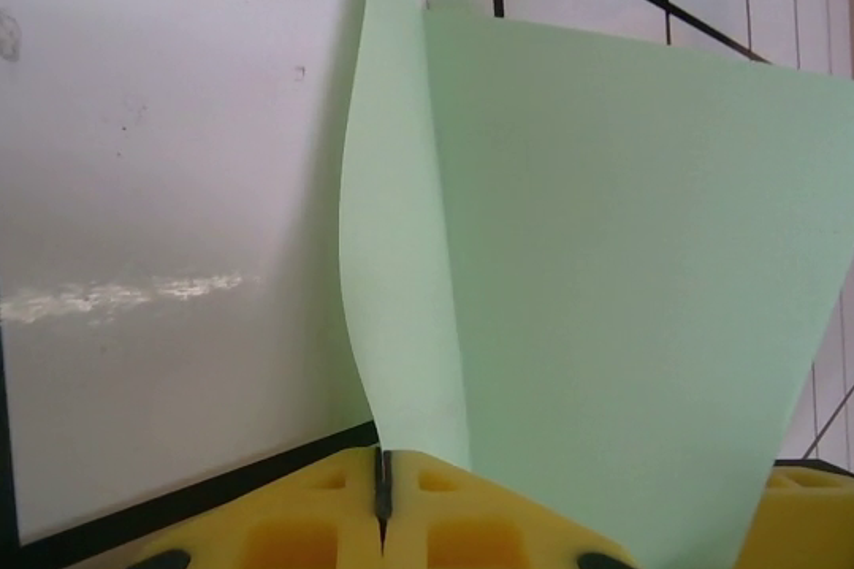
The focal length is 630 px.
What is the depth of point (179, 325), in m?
0.08
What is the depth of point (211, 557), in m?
0.06
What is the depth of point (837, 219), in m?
0.10
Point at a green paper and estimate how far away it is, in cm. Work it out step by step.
Position in the image: (653, 206)
Edge pixels: (341, 234), (813, 351)
Apparent size = sqrt((813 - 341)^2 + (351 - 234)^2) = 486 px
Actual size: about 7.7 cm
Distance = focal length * actual size / apparent size = 630 * 7.7 / 486 = 10.0 cm
